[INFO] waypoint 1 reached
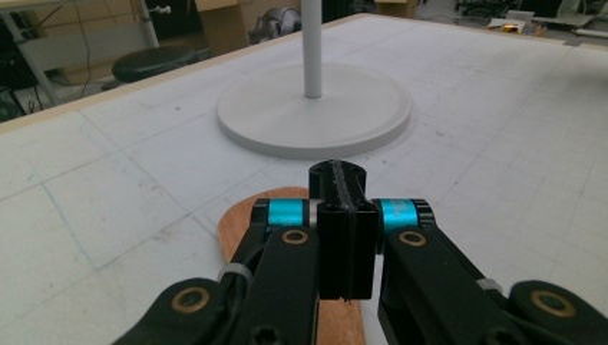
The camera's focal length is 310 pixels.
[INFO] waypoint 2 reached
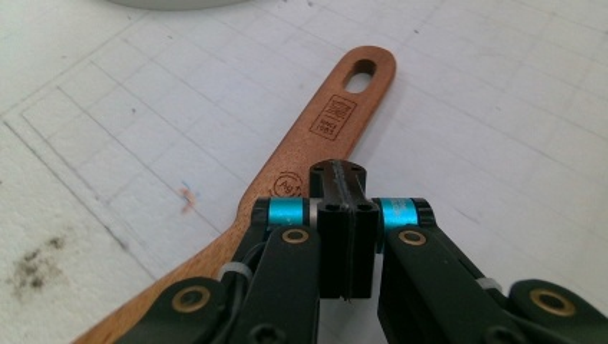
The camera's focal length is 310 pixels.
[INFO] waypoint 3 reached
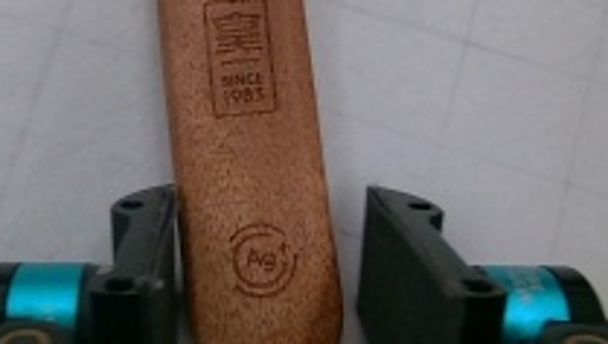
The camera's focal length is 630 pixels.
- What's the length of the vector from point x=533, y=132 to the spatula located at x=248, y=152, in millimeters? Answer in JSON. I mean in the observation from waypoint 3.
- {"result_mm": 57}
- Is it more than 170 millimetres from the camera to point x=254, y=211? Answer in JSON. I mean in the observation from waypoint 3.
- {"result": false}
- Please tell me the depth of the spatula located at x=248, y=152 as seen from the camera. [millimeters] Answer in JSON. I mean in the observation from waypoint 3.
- {"result_mm": 91}
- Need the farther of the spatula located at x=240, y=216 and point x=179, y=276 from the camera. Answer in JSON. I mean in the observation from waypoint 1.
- {"result": "spatula located at x=240, y=216"}
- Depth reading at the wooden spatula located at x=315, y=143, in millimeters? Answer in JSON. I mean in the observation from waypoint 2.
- {"result_mm": 112}
